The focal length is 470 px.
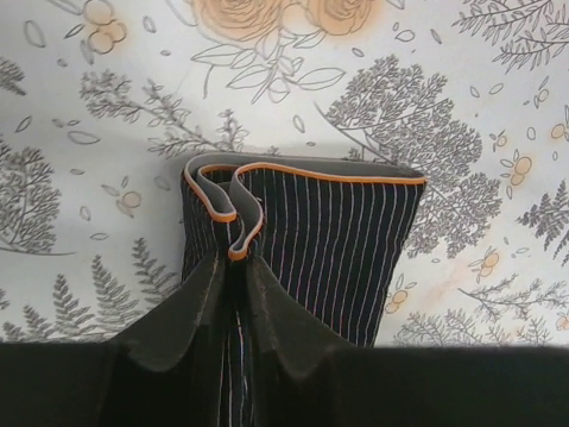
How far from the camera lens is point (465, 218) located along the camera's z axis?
261 mm

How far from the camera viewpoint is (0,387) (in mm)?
30

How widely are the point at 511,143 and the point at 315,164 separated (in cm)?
11.2

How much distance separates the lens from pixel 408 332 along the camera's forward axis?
29.0 cm

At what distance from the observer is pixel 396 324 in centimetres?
28.3

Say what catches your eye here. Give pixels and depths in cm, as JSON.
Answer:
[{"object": "flower-printed table", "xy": [24, 63], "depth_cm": 15.0}, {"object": "underwear", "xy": [332, 240], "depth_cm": 21.0}]

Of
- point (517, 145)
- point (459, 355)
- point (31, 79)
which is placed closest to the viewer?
point (459, 355)

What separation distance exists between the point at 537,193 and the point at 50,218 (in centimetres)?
25.3

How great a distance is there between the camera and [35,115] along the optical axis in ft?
0.520

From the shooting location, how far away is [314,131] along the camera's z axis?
0.203 metres

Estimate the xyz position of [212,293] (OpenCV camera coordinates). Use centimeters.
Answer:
(-1.7, 1.9, 10.8)

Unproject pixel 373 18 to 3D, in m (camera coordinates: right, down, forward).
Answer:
(0.035, -0.078, 0.189)

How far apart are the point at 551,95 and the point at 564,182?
0.059m

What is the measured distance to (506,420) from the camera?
3.2 centimetres

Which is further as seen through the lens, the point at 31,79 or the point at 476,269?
the point at 476,269

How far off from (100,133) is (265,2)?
0.078m

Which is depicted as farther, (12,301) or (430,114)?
(430,114)

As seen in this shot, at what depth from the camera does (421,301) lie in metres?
0.281
